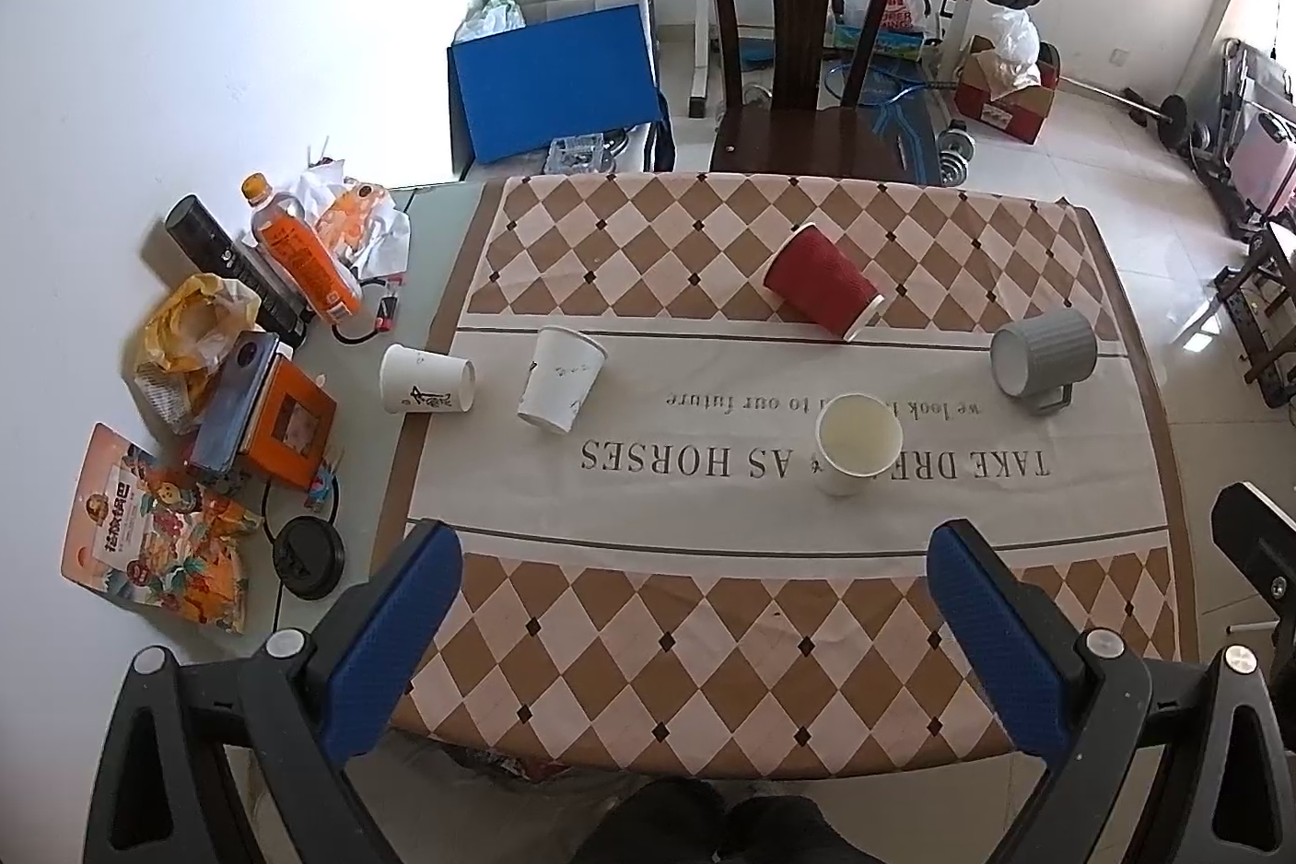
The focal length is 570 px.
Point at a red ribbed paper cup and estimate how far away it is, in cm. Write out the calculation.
Position in the image: (812, 275)
Endpoints: (780, 248), (875, 317)
Size in the image = √((875 - 780)² + (317 - 248)²) = 117 px
Physical size ≈ 12.0 cm
Distance = focal length × physical size / size in the image = 570 × 12.0 / 117 = 58.5 cm
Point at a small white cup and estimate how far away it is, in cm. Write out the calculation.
Position in the image: (566, 358)
Endpoints: (537, 425), (577, 332)
Size in the image = √((577 - 537)² + (425 - 332)²) = 101 px
Physical size ≈ 9.6 cm
Distance = focal length × physical size / size in the image = 570 × 9.6 / 101 = 54.2 cm
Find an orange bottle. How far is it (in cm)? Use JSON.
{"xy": [280, 225], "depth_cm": 48.2}
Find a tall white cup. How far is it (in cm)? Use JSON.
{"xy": [428, 383], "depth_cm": 52.5}
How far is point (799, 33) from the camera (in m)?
1.161
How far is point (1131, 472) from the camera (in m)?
0.497
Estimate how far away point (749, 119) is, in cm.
132.4
